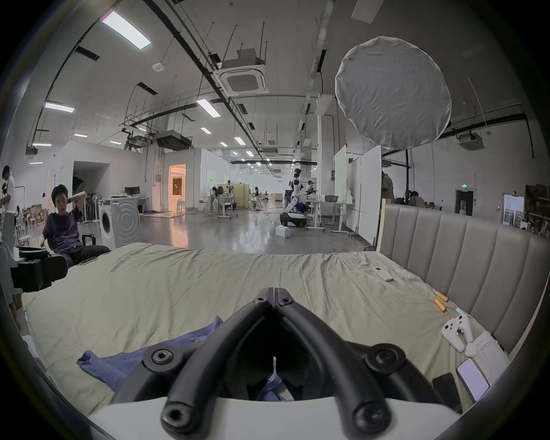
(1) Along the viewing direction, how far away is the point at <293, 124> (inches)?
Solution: 268.0 inches
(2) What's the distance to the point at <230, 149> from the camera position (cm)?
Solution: 744.9 centimeters
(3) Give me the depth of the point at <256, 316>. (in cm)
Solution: 7.5 centimeters
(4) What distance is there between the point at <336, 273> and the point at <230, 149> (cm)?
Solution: 812.8 centimeters
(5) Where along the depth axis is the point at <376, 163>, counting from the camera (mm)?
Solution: 2325 millimeters
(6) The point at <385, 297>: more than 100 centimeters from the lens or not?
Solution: No
